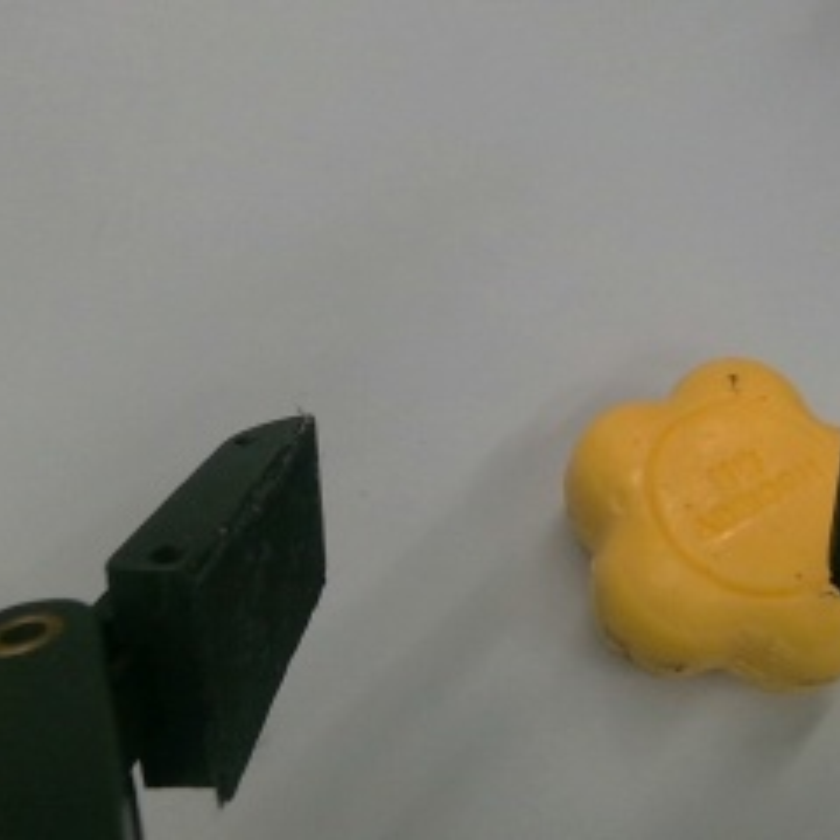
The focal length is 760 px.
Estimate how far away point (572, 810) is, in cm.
14.3
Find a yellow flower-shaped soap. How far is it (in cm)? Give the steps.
Pixel: (701, 481)
Opposite edges: (691, 372), (732, 670)
Size in the image = sqrt((732 - 691)^2 + (670 - 372)^2) = 301 px
Physical size ≈ 5.7 cm
Distance from the camera = focal length * physical size / size in the image = 760 * 5.7 / 301 = 14.4 cm
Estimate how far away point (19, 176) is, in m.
0.219
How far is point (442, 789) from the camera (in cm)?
14.4
